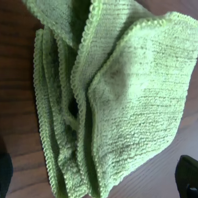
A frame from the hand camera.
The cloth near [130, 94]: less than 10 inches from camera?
yes
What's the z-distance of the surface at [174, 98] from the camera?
roughly 6.4 inches
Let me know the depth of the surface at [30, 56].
roughly 4.1 inches
